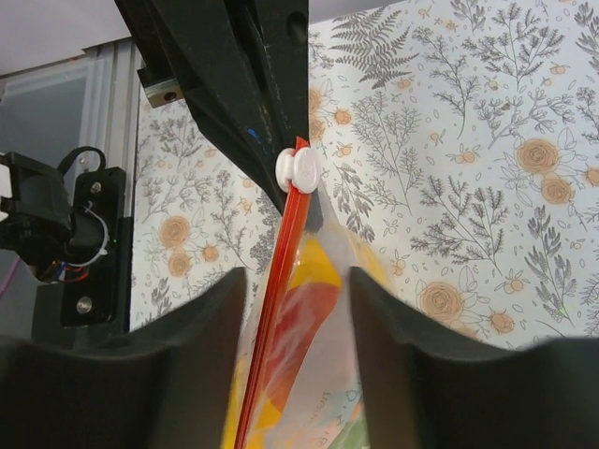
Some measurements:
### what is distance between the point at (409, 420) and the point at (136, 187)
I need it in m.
About 0.469 metres.

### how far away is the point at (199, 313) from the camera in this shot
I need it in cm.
About 9.5 centimetres.

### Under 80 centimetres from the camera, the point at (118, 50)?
Yep.

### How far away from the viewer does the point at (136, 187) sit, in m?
About 0.467 metres.

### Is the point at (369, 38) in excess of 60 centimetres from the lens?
Nope.

